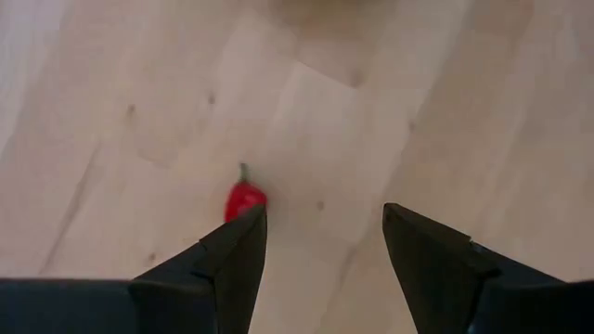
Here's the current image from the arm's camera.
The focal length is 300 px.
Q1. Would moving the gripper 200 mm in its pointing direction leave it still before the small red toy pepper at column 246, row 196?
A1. No

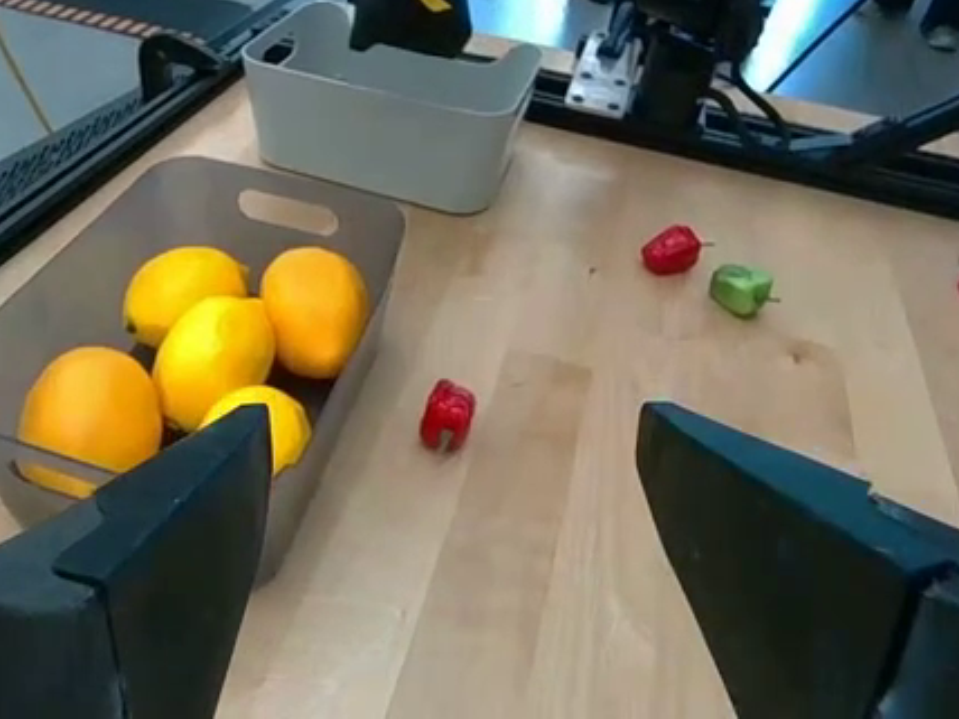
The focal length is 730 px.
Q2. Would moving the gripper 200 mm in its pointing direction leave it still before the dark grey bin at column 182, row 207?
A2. Yes

